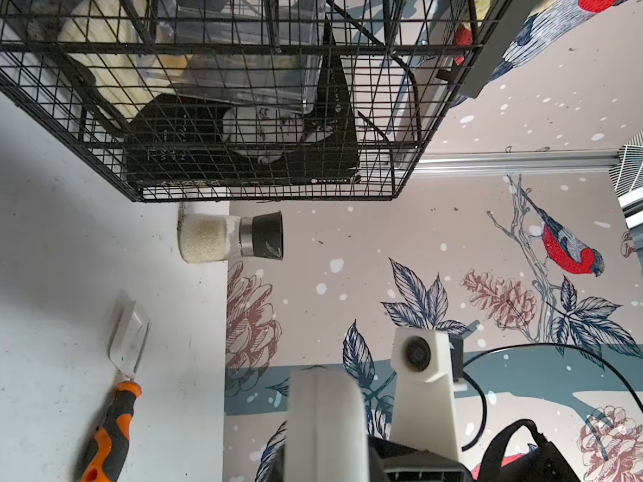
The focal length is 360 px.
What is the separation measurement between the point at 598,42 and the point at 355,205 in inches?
20.27

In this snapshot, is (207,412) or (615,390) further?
(615,390)

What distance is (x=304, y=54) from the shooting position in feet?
0.615

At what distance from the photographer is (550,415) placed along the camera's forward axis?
0.742 metres

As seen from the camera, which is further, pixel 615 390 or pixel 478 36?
pixel 615 390

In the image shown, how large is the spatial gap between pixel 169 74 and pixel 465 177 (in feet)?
2.678

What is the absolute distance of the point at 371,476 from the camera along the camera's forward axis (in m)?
0.081

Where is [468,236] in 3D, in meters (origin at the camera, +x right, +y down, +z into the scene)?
(0.343, -0.009, 0.856)

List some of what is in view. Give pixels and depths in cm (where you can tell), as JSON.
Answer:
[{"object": "clear cover", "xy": [129, 340]}, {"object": "orange-and-black screwdriver", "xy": [109, 444], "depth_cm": 25.5}]

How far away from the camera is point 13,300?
7.88 inches

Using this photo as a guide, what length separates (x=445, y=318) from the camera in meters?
0.797

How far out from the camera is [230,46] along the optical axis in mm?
179

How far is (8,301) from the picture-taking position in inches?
7.71

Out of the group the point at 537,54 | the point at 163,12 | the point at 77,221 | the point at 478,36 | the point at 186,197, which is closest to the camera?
the point at 478,36

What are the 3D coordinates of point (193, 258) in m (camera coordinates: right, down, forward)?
(-0.166, 0.022, 0.476)

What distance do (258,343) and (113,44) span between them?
2.207 ft

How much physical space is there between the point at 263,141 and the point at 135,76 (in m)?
0.136

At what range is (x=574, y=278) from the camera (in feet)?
2.713
